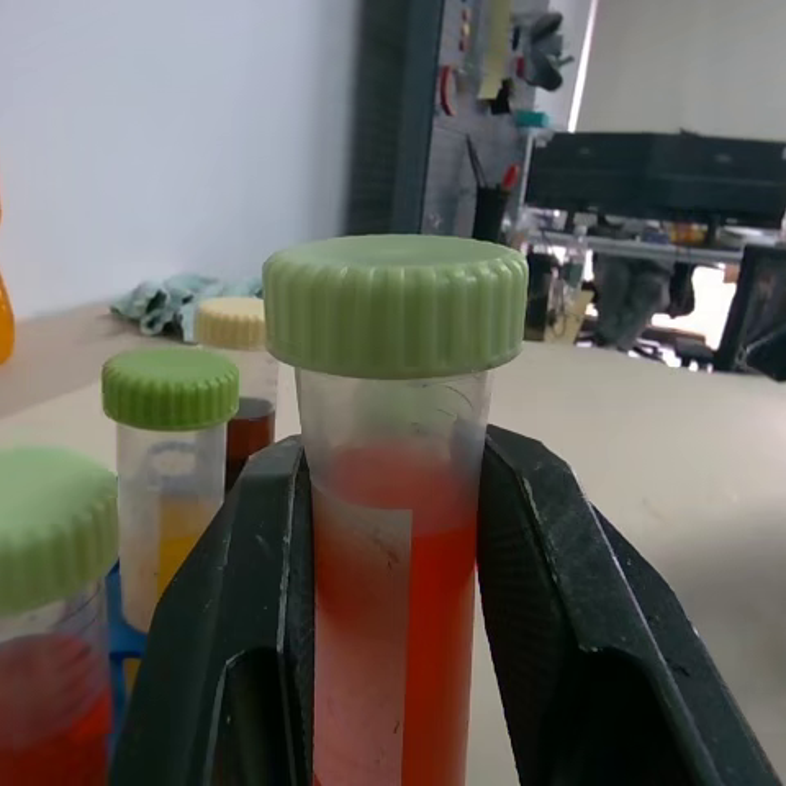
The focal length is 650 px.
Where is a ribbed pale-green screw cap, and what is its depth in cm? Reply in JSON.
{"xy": [377, 307], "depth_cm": 7.0}
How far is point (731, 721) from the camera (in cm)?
5.3
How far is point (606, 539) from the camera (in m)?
0.07
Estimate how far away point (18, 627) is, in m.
0.10
